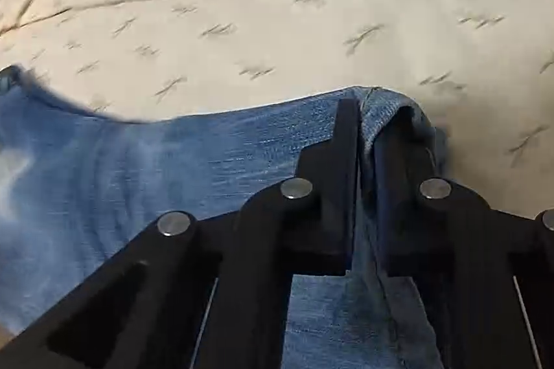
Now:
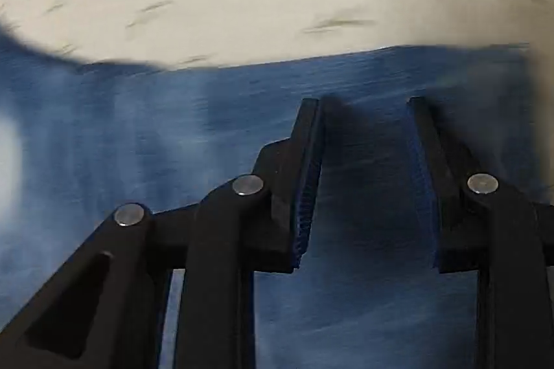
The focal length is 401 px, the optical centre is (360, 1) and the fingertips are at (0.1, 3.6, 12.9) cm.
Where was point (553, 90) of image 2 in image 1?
[472, 165]
